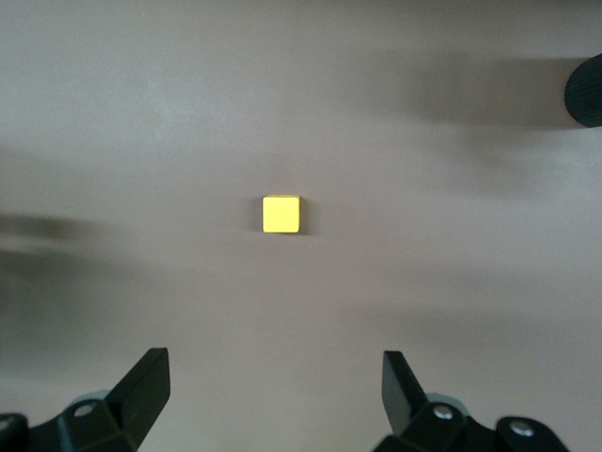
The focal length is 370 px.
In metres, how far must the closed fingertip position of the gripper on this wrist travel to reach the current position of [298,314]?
0.424

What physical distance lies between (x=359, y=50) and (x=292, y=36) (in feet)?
0.323

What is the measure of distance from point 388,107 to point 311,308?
32.4 cm

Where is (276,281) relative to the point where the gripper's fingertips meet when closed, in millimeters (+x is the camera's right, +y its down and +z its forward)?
(-32, 25, 410)

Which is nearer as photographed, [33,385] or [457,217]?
[457,217]

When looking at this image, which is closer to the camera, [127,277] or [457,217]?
[457,217]

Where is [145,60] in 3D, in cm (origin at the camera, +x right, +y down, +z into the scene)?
(-23.3, -24.6, 53.3)

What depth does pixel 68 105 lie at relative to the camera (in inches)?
21.62

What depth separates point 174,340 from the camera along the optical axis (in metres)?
0.600

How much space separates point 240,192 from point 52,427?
468 millimetres

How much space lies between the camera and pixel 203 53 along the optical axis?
0.526m

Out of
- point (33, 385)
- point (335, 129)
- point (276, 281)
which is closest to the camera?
point (335, 129)

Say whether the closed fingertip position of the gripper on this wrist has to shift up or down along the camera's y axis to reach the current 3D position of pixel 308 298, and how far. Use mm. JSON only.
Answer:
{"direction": "down", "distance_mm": 53}

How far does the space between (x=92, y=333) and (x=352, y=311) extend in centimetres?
43.5

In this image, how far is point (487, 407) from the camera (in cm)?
58.7

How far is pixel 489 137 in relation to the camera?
1.714 ft

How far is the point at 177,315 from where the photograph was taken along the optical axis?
593mm

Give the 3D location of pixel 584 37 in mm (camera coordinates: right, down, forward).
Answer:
(385, -260, 495)

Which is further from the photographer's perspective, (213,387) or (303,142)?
(213,387)

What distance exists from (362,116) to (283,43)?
153 millimetres

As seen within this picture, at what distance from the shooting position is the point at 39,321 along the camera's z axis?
1.994 ft

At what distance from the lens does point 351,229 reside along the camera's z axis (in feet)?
1.820

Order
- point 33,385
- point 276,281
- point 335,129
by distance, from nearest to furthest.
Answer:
point 335,129
point 276,281
point 33,385

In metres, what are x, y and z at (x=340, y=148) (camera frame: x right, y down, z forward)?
(0.054, -0.117, 0.537)

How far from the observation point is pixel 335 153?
538mm

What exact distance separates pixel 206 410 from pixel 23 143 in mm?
521

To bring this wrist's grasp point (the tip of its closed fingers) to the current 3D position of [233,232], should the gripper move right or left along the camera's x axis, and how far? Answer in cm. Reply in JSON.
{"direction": "left", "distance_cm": 9.7}
